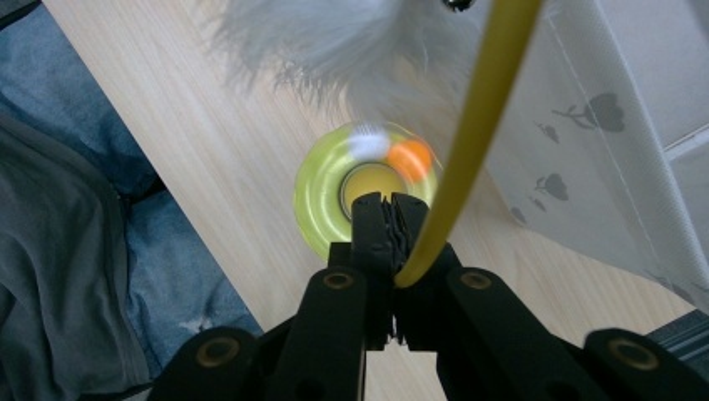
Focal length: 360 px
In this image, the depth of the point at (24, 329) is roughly 35 cm.
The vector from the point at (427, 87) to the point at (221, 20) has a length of 20 cm.
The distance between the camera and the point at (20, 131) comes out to 36 cm.
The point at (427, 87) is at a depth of 33 cm.
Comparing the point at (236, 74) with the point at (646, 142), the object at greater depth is the point at (236, 74).
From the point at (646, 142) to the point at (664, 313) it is 32 cm.
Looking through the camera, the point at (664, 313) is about 36 cm away.
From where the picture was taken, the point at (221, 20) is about 33 cm away.
